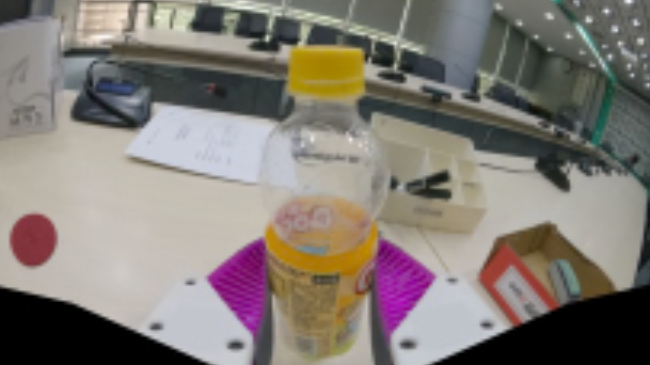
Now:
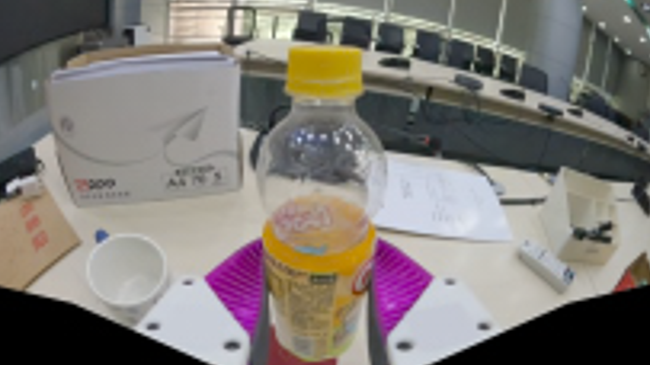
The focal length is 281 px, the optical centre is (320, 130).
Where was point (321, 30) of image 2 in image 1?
[217, 23]
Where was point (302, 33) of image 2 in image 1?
[199, 26]
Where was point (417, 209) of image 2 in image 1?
[182, 147]
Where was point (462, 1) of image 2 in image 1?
out of view
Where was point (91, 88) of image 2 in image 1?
out of view
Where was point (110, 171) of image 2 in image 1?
out of view
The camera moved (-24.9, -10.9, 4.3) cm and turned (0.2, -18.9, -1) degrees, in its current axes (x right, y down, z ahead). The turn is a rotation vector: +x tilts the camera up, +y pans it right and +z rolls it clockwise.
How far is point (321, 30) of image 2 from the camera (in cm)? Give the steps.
Same point in image 1: (217, 23)
Lens distortion: too large to triangulate
Depth by eye ≈ 439.8 cm
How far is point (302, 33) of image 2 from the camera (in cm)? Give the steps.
Same point in image 1: (199, 26)
Lens distortion: too large to triangulate
Depth by eye ≈ 435.5 cm
